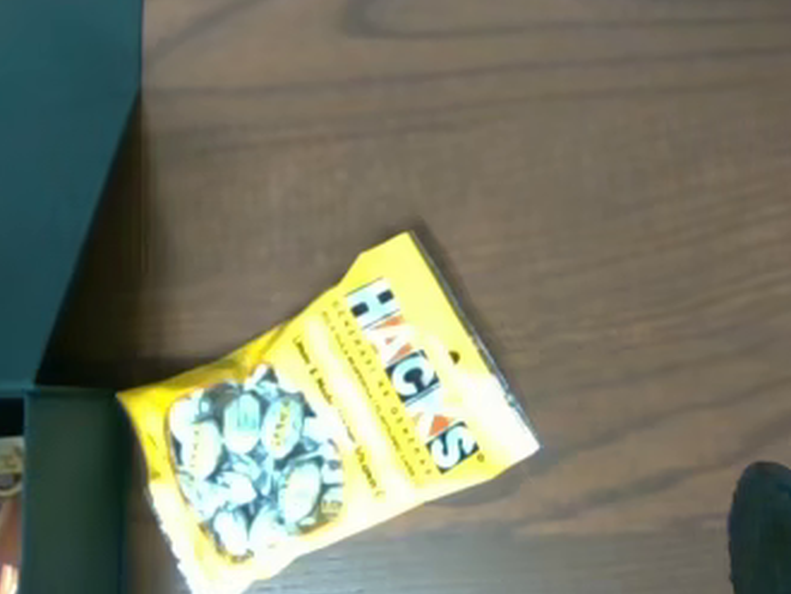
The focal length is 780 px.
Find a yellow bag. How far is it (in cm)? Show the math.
Pixel: (351, 420)
Edge pixels: (155, 511), (479, 338)
Size in the image = sqrt((479 - 155)^2 + (511 - 338)^2) = 367 px
Physical size: about 17.1 cm
Depth = focal length * physical size / size in the image = 780 * 17.1 / 367 = 36.3 cm
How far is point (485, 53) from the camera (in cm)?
38.6
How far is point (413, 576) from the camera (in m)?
0.346
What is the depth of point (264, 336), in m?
0.379
